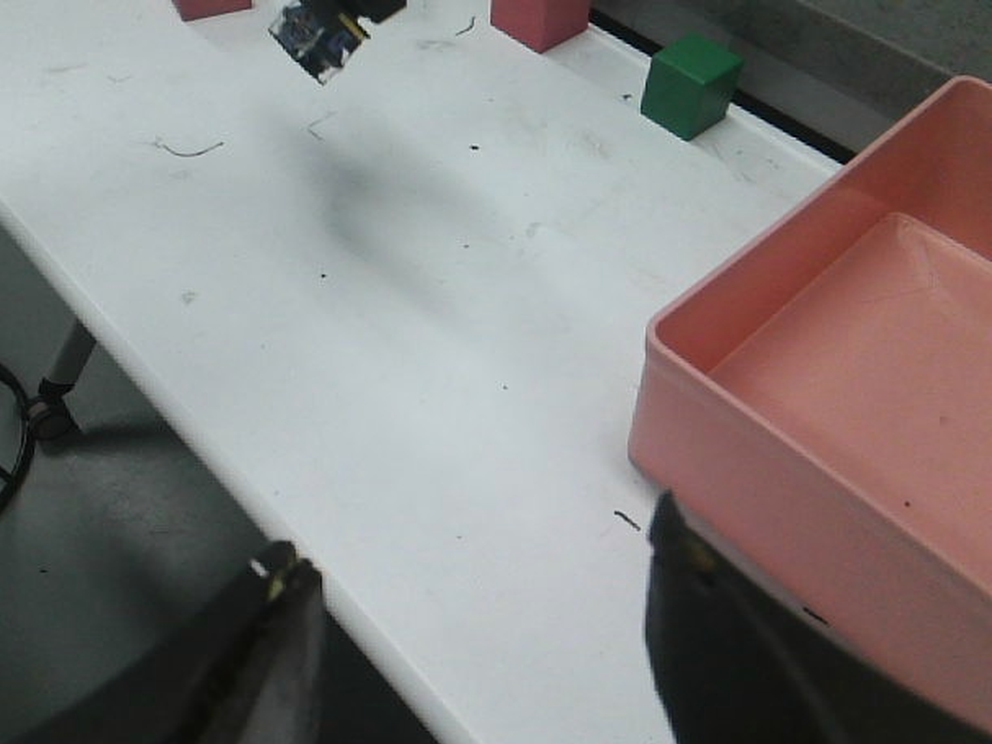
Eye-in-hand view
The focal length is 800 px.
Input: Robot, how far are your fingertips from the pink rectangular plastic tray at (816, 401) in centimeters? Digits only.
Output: 39.6
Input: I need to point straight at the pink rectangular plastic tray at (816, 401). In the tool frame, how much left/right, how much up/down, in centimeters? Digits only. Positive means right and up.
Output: 19.4, -10.5
